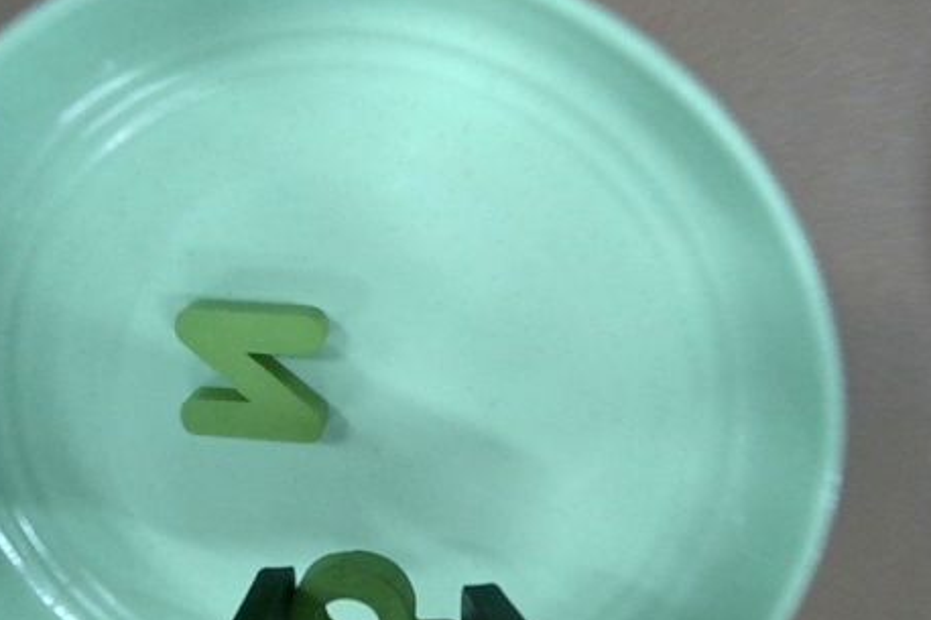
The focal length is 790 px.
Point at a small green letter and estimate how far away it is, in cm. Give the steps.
Location: (234, 336)
Edges: (251, 303), (251, 438)
Size in the image = 438 - 303 = 135 px
Actual size ~ 3.0 cm
Depth = focal length * actual size / size in the image = 790 * 3.0 / 135 = 17.6 cm
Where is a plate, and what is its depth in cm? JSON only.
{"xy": [574, 368], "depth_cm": 17.1}
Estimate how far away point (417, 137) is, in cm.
15.6
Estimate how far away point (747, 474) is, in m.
0.167
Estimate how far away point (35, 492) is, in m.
0.185
